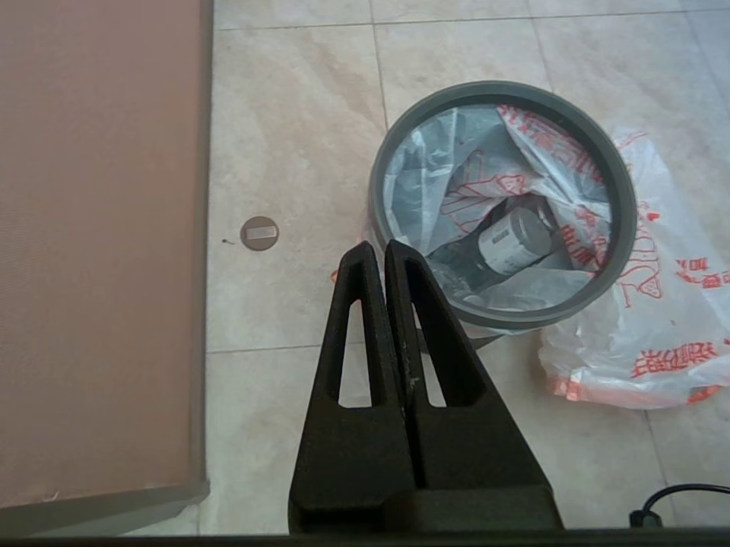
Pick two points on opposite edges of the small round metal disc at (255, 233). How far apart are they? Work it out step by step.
Actual size ≈ 5.9 cm
Endpoints: (239, 233), (278, 233)
Apparent size = 278 − 239 = 39 px
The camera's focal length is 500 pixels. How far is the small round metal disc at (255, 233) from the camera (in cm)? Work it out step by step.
Distance = focal length × actual size ÷ apparent size = 500 × 5.9 ÷ 39 = 75.6 cm
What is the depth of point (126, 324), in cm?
49.3
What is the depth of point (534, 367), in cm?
71.1
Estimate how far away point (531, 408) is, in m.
0.692
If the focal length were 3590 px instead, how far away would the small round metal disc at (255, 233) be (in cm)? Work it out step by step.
Distance = focal length × actual size ÷ apparent size = 3590 × 5.9 ÷ 39 = 543.1 cm
